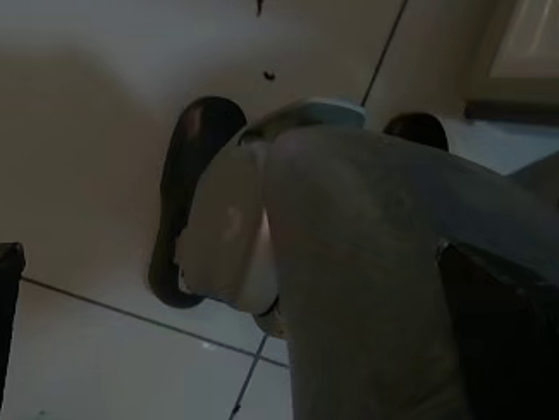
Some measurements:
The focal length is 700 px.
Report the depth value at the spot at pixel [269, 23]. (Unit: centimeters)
61.6cm

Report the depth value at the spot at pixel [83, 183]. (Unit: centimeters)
59.3cm

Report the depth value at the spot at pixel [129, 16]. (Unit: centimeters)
58.1cm

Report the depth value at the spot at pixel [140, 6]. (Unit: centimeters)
58.2cm

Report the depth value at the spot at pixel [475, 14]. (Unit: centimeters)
66.3cm

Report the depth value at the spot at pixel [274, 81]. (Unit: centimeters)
62.5cm

